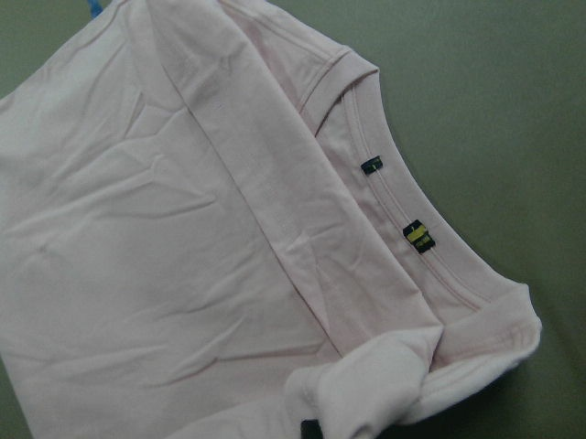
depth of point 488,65 about 243 mm
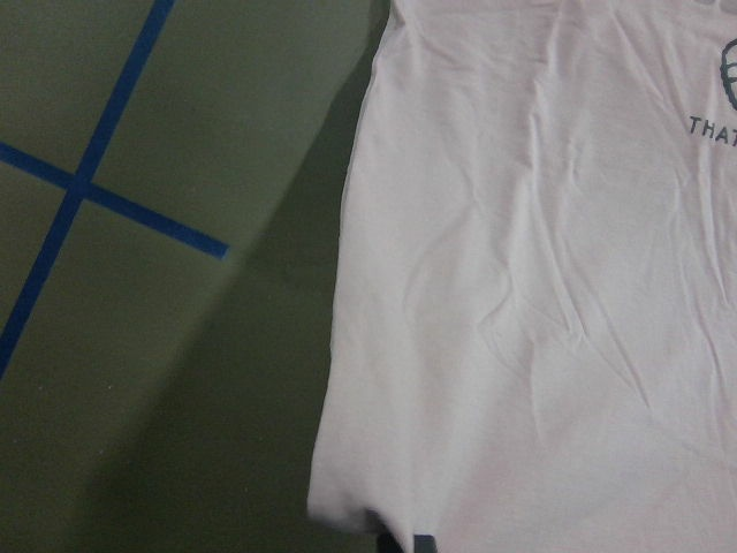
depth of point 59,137 about 305 mm
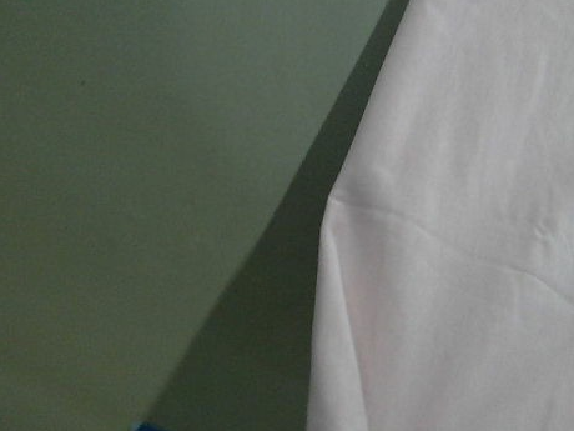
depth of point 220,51 about 243 mm
